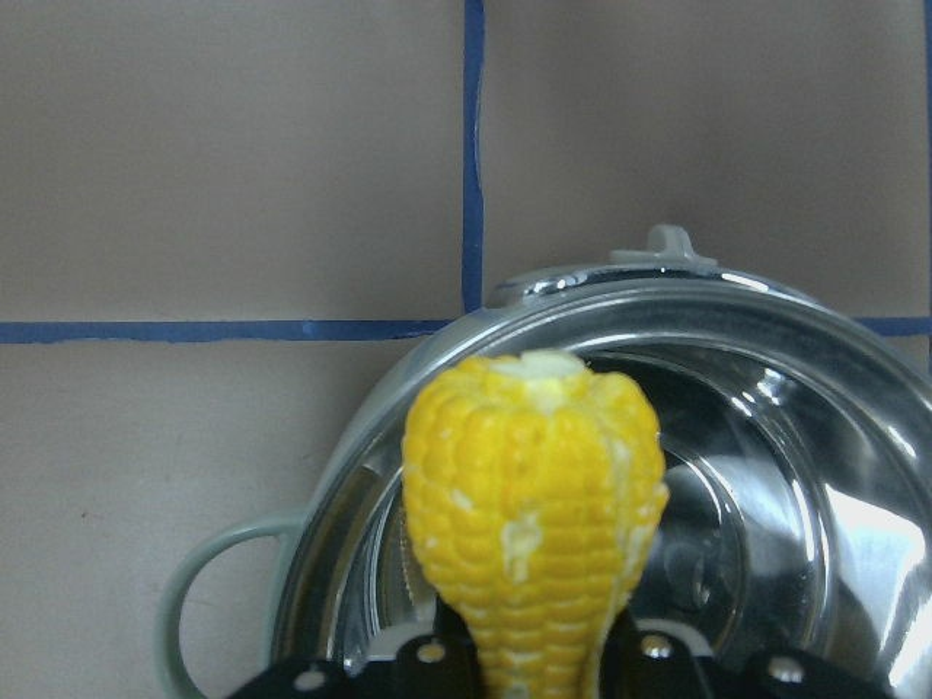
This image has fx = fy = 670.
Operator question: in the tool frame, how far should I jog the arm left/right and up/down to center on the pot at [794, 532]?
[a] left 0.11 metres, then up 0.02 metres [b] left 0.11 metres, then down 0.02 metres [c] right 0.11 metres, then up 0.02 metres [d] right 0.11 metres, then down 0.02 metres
d
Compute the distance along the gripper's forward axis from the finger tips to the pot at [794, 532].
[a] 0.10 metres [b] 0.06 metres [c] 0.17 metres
a
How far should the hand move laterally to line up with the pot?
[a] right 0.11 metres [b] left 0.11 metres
a
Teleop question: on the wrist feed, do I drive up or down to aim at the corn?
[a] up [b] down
a
